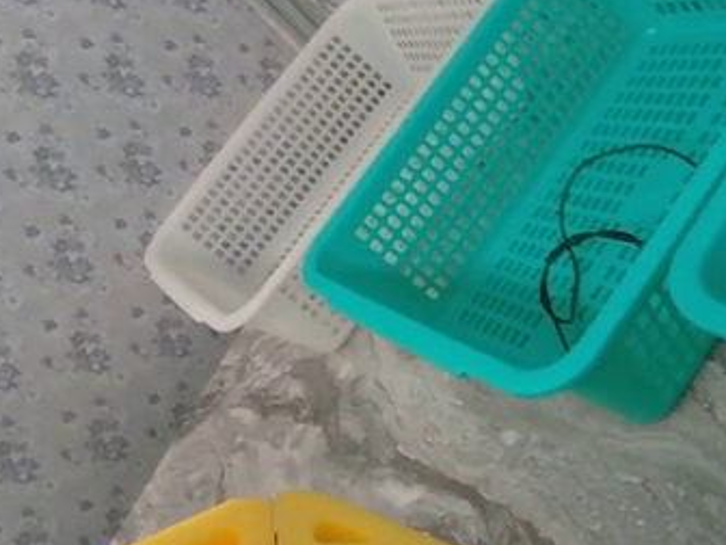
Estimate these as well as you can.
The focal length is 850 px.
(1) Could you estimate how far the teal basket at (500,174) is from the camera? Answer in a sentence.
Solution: Seen from the camera, the teal basket at (500,174) lies at a depth of 62.2 cm.
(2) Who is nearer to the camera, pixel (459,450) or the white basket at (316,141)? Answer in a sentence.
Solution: In this photo, of pixel (459,450) and the white basket at (316,141), the one closer to the camera is pixel (459,450).
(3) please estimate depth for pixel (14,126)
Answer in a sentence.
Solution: The z-distance from the camera to pixel (14,126) is 72.3 cm.
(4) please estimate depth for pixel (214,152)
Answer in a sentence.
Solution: The camera is separated from pixel (214,152) by 85.1 cm.
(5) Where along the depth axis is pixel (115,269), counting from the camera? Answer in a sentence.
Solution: The picture puts pixel (115,269) at a depth of 78.7 cm.
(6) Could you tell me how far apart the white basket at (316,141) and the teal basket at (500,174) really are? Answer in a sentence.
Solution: The white basket at (316,141) and the teal basket at (500,174) sit about 27.3 cm from each other.
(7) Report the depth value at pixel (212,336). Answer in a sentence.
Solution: The estimated depth of pixel (212,336) from the camera is 85.3 cm.
